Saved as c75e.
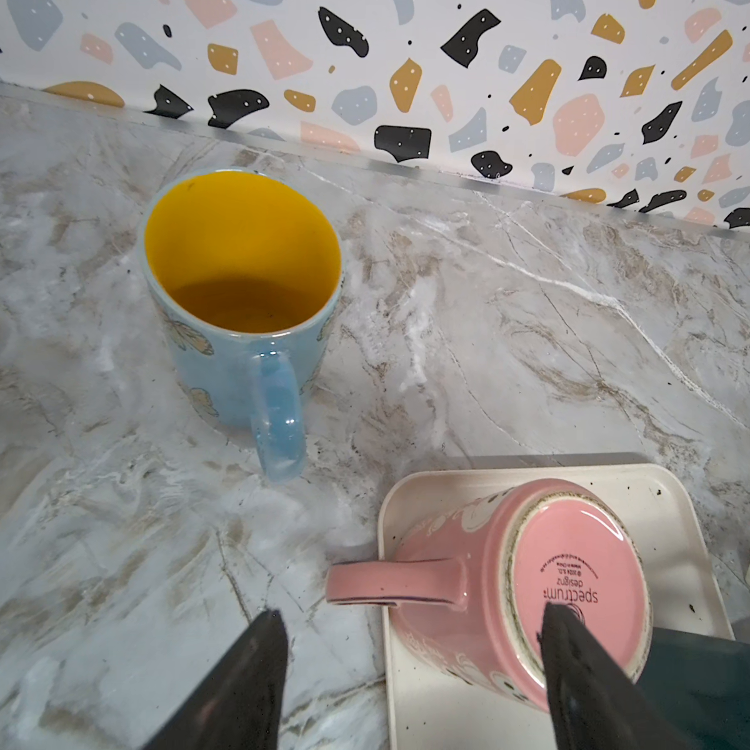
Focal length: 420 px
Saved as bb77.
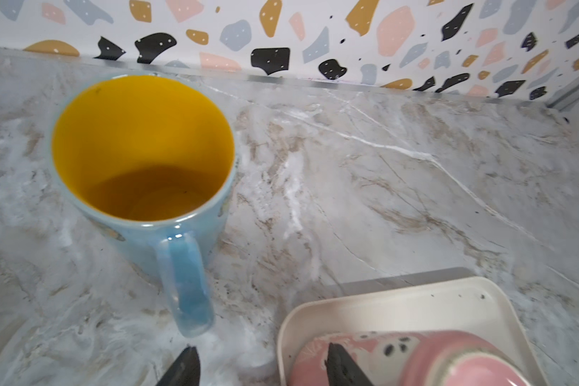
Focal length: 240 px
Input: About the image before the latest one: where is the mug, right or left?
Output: left
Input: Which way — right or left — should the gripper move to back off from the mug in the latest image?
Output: right
